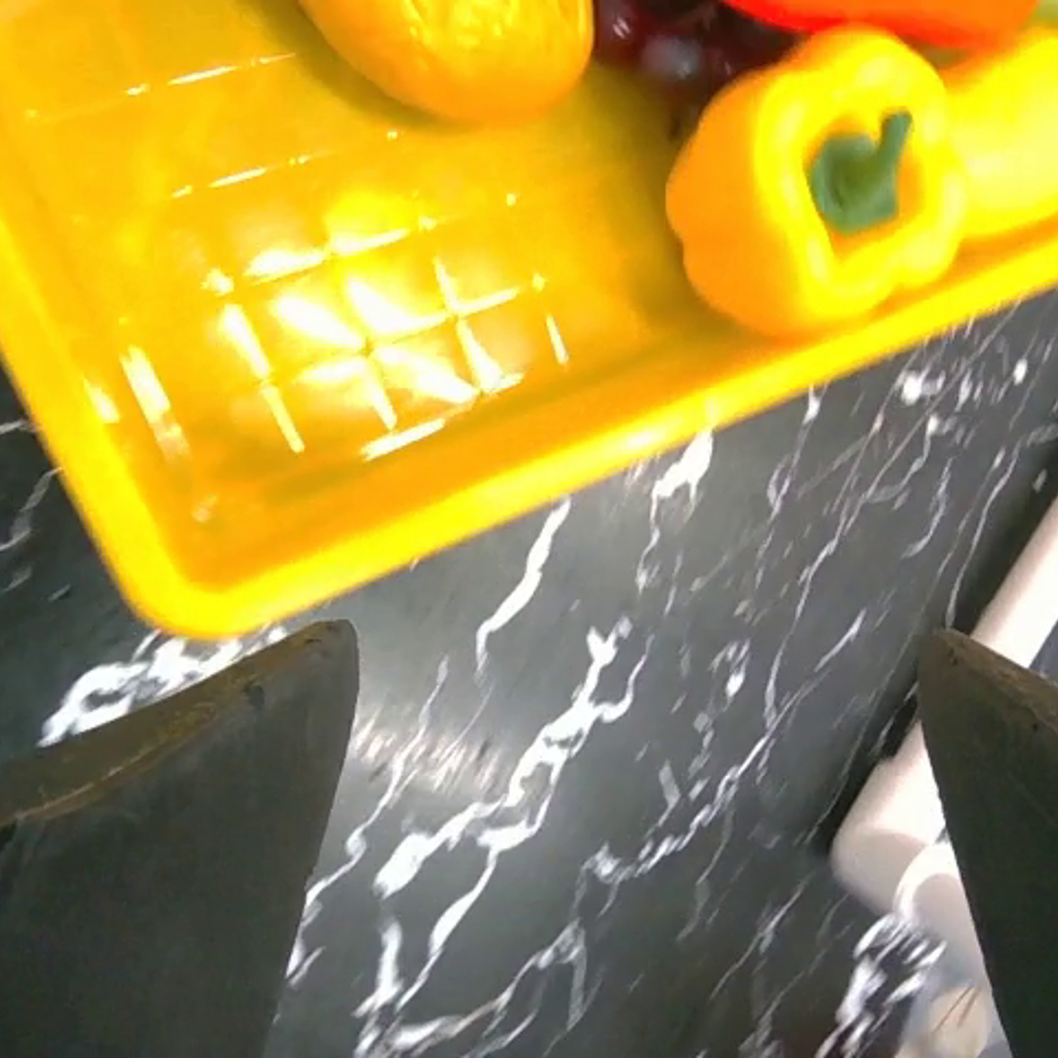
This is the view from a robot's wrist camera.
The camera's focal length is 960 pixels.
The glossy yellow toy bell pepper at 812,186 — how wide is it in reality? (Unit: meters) Maybe 0.077 m.
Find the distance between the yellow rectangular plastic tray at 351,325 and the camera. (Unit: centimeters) About 27.2 cm.
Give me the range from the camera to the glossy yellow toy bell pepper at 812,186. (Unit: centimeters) The camera is 24.4 cm from the glossy yellow toy bell pepper at 812,186.
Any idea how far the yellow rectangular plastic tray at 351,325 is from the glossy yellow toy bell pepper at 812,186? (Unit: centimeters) Best guess: 13.3 cm.
